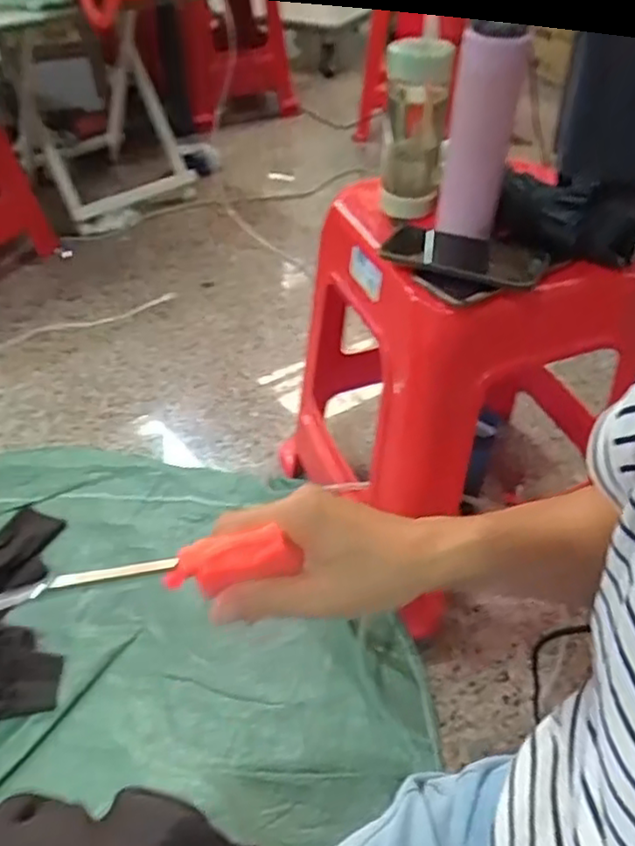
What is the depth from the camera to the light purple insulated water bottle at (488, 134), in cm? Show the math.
Opposite edges: (496, 36), (468, 237)
Actual size across the view ≈ 20.1 cm
Apparent size = sqrt((496 - 468)^2 + (237 - 36)^2) = 203 px
Focal length ≈ 680 px
Depth = focal length * actual size / apparent size = 680 * 20.1 / 203 = 67.3 cm
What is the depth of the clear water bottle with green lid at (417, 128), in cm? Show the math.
Opposite edges: (421, 36), (413, 219)
Actual size across the view ≈ 19.6 cm
Apparent size = sqrt((421 - 413)^2 + (219 - 36)^2) = 183 px
Depth = focal length * actual size / apparent size = 680 * 19.6 / 183 = 72.8 cm
